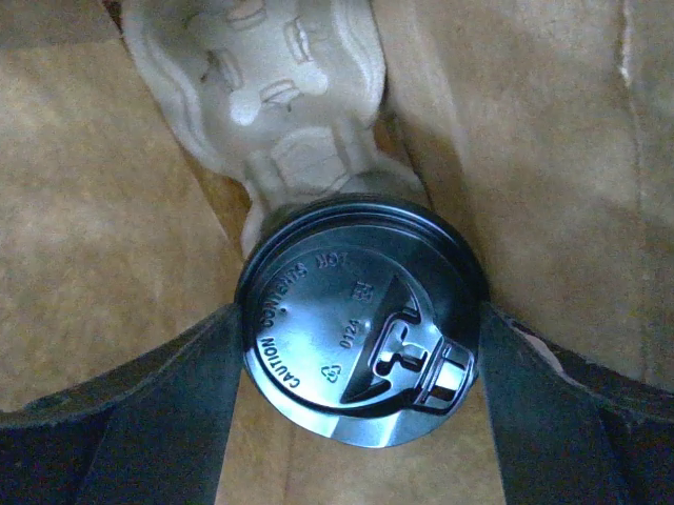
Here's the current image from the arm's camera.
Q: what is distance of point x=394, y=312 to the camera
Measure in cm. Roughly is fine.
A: 14 centimetres.
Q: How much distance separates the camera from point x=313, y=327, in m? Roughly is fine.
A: 0.12 metres.
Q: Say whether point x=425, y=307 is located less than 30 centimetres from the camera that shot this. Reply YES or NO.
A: YES.
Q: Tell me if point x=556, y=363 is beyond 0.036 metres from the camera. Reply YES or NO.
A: YES.
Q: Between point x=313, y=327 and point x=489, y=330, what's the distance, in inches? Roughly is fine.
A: 2 inches.
